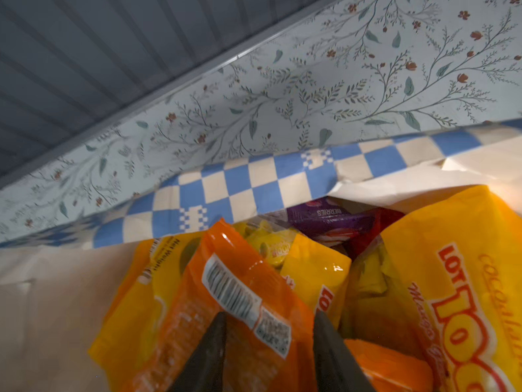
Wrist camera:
- Cropping steadily from the left border, which object starts losing pixels first: the small orange packet at pixel (x=398, y=374) or the yellow packet at pixel (x=490, y=296)?
- the small orange packet
- To guide a person at the camera from the small orange packet at pixel (x=398, y=374) to the yellow packet at pixel (x=490, y=296), do I say go left or right?
- right
